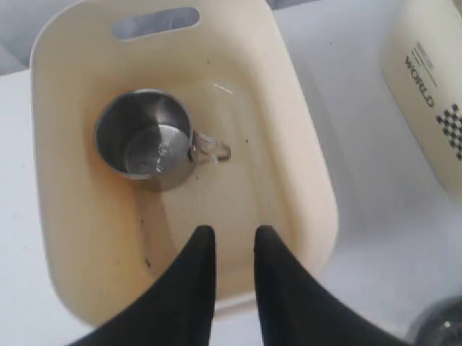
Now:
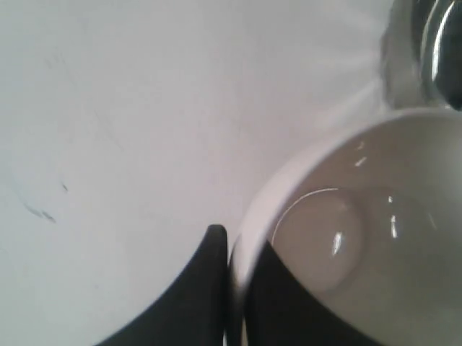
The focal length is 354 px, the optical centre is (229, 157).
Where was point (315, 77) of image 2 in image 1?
out of view
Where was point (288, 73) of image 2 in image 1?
out of view
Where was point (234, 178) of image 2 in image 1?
out of view
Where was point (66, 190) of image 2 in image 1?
out of view
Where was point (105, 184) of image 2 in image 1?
out of view
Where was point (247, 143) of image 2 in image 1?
out of view
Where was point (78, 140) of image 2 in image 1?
out of view
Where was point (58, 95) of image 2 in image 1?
out of view
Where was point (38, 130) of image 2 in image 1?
out of view
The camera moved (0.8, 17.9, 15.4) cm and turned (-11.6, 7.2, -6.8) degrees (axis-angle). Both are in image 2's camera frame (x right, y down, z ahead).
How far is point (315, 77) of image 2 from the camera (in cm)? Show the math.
In image 1: out of view, so can't triangulate
Depth by eye: about 20.3 cm
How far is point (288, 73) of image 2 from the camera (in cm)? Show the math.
In image 1: out of view, so can't triangulate
Depth by eye: about 20.1 cm
